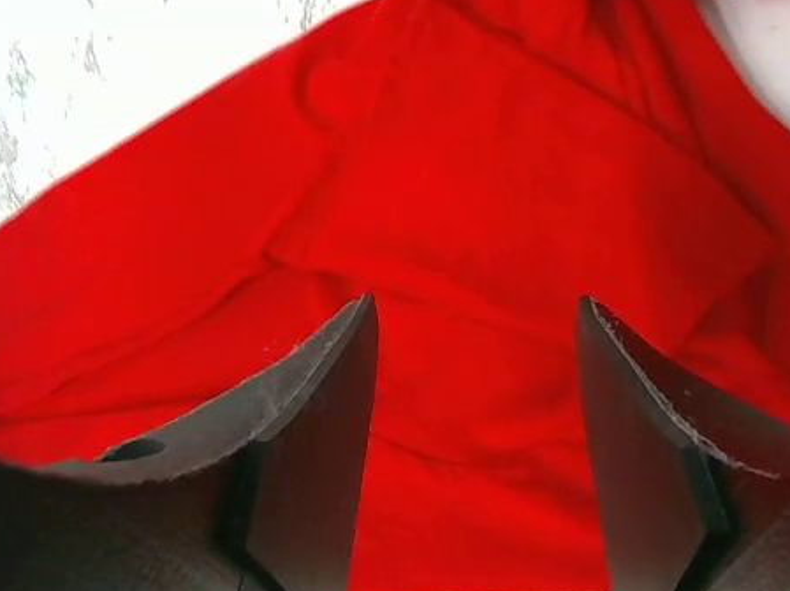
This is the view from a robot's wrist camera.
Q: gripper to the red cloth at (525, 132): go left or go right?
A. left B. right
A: B
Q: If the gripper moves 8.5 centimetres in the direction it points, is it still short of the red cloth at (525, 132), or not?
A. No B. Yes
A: B
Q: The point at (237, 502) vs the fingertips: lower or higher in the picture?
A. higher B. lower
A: B
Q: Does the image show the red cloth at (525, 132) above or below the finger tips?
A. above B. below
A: A
